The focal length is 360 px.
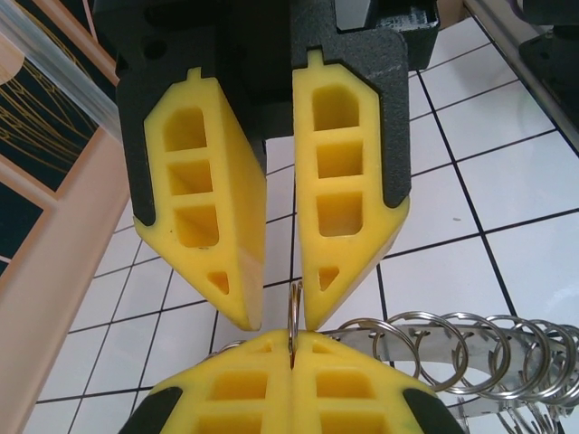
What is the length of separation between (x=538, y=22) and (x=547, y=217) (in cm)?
18.0

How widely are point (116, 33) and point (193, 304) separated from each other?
40.6 centimetres

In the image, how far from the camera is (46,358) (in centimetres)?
54.5

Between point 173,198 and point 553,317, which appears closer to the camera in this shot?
point 173,198

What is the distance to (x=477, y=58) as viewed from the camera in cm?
47.8

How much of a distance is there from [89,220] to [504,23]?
0.773 m

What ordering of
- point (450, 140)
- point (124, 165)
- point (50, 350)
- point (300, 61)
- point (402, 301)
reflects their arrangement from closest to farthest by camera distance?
1. point (300, 61)
2. point (402, 301)
3. point (450, 140)
4. point (50, 350)
5. point (124, 165)

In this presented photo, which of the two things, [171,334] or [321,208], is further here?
[171,334]

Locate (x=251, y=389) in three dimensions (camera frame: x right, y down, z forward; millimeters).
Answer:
(-7, 35, 73)

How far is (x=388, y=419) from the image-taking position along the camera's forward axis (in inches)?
2.27

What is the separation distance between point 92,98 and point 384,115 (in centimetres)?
83.8

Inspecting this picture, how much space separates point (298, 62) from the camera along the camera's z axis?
3.31 inches

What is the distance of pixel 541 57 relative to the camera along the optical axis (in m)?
0.412

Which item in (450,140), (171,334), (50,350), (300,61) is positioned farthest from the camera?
(50,350)

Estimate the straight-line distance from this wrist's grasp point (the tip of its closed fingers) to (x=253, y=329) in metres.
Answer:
0.012

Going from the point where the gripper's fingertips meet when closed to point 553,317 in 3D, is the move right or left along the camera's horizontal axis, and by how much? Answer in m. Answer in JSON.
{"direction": "right", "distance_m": 0.195}

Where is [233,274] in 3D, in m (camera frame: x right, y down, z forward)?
(-0.013, 0.014, 0.088)

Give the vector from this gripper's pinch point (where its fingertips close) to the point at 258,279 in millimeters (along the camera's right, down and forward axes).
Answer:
(-10, -17, 10)

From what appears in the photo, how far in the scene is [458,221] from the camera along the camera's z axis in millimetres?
348

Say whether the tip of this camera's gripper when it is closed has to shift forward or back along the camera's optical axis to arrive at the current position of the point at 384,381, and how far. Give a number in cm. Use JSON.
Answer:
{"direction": "back", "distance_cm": 2.7}

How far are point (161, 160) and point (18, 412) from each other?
23.92 inches

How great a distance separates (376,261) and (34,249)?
673mm

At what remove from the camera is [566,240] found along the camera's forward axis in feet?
0.950

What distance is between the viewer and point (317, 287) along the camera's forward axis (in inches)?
3.36

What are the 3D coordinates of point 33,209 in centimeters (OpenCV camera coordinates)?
(-43.7, -1.7, 60.8)

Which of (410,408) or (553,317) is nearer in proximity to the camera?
(410,408)

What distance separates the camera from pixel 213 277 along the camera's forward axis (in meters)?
0.090
